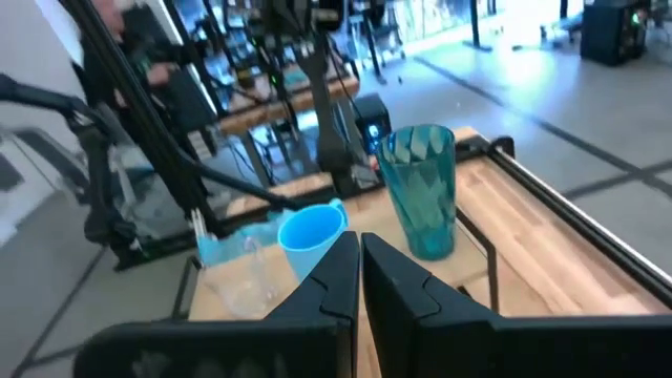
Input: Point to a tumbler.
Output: [421, 189]
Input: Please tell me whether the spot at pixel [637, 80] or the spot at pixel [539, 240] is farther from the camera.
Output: That's the spot at pixel [637, 80].
